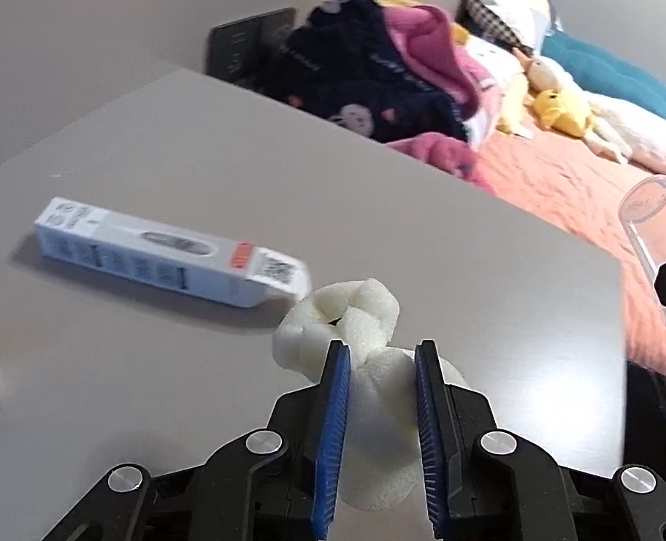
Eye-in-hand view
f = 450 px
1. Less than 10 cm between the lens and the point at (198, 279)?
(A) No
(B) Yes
(A) No
